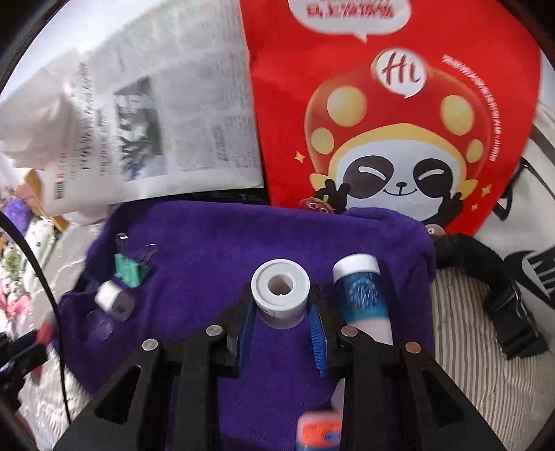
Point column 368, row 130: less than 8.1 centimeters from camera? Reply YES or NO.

NO.

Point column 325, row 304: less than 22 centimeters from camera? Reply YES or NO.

YES.

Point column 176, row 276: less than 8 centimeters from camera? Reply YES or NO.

NO.

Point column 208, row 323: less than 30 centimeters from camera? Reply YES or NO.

YES.

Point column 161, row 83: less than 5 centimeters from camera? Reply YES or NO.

NO.

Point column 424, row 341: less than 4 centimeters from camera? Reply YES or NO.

NO.

